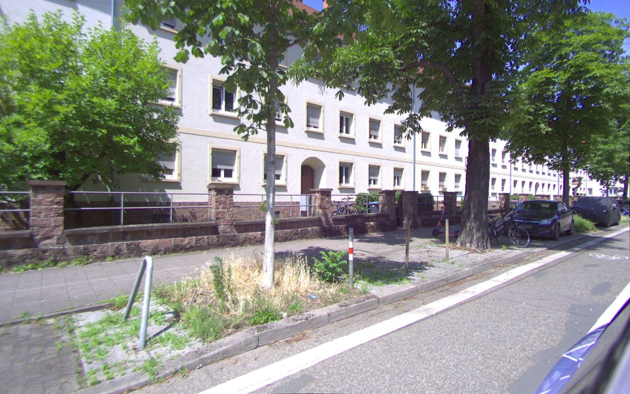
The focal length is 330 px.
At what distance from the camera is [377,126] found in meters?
22.2

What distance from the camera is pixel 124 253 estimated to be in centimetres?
702

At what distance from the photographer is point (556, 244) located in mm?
10298

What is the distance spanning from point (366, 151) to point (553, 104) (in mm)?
9889

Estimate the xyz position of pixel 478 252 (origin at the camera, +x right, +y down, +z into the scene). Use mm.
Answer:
(4059, 1378, 7875)

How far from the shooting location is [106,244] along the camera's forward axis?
6799mm

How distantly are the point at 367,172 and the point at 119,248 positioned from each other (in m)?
16.5

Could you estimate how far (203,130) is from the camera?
1434 cm

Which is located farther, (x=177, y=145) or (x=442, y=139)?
(x=442, y=139)

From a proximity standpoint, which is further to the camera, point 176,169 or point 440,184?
point 440,184

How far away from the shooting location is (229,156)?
1530 centimetres

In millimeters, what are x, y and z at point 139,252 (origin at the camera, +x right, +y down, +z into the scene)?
(-3780, 1261, 7202)

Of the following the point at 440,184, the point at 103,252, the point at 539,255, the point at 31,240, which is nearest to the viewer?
the point at 31,240

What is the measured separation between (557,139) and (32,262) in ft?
66.3

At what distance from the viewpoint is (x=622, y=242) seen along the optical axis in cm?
1080

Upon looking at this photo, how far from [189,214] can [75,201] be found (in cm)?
455

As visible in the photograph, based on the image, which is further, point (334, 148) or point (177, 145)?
point (334, 148)

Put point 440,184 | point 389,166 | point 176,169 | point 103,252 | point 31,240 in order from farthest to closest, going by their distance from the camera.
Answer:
point 440,184
point 389,166
point 176,169
point 103,252
point 31,240

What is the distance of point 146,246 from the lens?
7302 millimetres

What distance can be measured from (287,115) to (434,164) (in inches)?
943

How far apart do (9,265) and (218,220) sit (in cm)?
402

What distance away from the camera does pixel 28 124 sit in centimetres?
704

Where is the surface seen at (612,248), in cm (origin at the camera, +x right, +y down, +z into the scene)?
(891, 156, 963)
